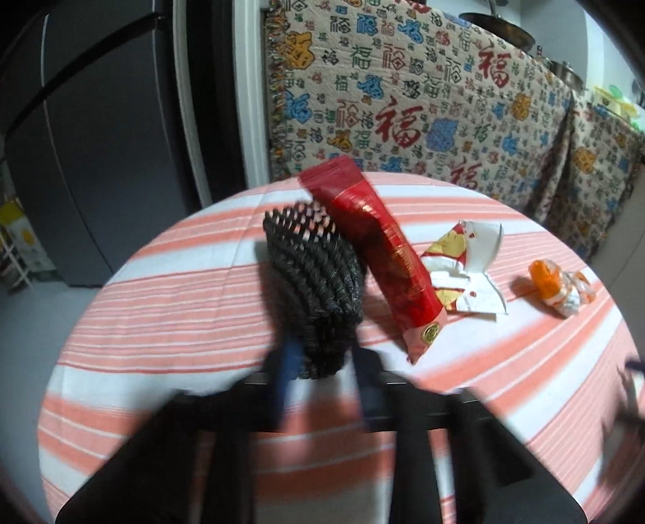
- pixel of the black woven basket: (315, 278)
- estimated depth of the long red wrapper (centimetres): 13
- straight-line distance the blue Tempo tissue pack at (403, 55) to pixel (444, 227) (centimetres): can't see any blue Tempo tissue pack
